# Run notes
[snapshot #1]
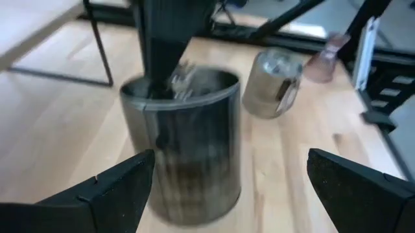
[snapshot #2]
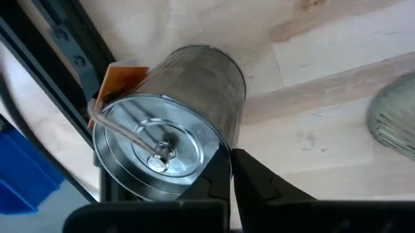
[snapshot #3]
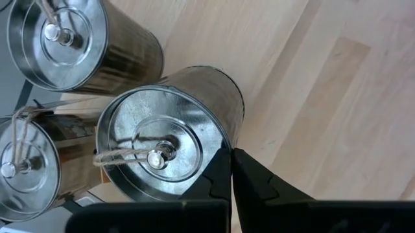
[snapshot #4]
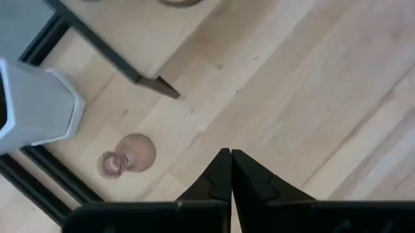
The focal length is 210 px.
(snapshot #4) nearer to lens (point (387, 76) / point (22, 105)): Point (22, 105).
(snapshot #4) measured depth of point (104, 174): 15.0 inches.
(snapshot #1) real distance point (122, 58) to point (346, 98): 18.4 inches.
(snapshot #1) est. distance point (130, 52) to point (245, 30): 11.2 inches.
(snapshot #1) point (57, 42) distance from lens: 17.8 inches.
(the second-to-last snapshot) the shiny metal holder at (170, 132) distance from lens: 4.4 inches.
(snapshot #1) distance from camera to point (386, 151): 13.5 inches.
